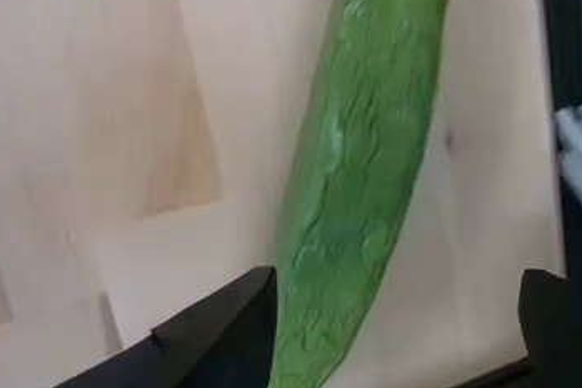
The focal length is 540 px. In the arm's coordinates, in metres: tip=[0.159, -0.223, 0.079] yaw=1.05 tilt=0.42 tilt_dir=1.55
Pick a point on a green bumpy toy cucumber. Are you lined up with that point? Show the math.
Green bumpy toy cucumber: at (354, 154)
Where the gripper would land: (315, 232)
Error right in the picture ≈ 0.013 m
Error up in the picture ≈ 0.025 m
Picture right, in the arm's axes = (cos(yaw), sin(yaw)) = (cos(1.05), sin(1.05)) = (0.498, 0.867)
Picture up, in the arm's axes = (-sin(yaw), cos(yaw)) = (-0.867, 0.498)
Move = error right · picture right + error up · picture up = 0.013 · (0.498, 0.867) + 0.025 · (-0.867, 0.498) = (-0.015, 0.024) m
Target = tip + move = (0.159, -0.223) + (-0.015, 0.024) = (0.144, -0.199) m
Length of the move = √((-0.015)² + 0.024²) = 0.028 m
Lined up (within 0.02 m)? 0.028 ≥ 0.02, so no
